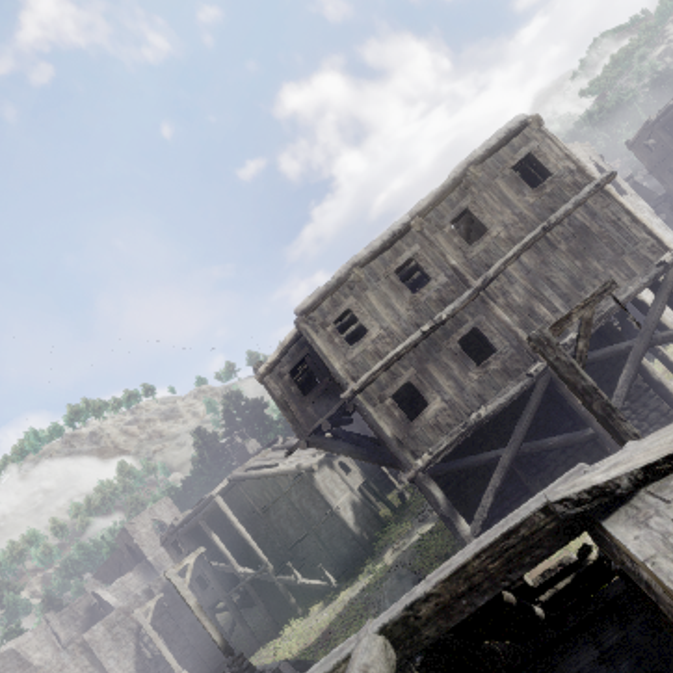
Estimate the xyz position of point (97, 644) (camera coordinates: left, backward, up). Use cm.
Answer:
(1577, -3934, -2049)

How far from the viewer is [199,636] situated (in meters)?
41.7

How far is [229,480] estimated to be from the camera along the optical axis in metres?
38.6

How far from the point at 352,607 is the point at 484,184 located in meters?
19.6

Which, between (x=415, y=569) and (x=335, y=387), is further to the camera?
(x=415, y=569)

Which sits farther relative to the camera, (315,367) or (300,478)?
(300,478)

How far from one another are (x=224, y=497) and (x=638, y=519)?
3874cm

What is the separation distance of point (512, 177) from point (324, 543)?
26626 millimetres

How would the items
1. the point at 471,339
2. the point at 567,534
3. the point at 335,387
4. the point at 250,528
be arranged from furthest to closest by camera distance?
the point at 250,528, the point at 471,339, the point at 335,387, the point at 567,534

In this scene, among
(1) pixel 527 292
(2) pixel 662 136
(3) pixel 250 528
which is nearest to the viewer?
(1) pixel 527 292

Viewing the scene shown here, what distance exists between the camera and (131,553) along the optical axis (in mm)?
68938

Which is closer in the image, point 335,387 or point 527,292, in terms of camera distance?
point 527,292

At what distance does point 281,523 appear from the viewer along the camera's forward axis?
37.8 m

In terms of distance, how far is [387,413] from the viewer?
54.7 feet

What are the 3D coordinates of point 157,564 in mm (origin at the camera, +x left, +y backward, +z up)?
(19761, -65885, -25393)

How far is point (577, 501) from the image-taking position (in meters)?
3.95

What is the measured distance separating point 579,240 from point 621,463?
44.3 feet

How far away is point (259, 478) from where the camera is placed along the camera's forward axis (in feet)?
125

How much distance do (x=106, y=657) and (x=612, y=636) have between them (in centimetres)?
3979

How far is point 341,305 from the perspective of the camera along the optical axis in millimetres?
17389

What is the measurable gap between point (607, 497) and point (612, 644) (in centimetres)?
617

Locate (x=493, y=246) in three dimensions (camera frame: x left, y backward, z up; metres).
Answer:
(-4.51, -16.88, 2.53)

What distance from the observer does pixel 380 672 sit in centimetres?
485
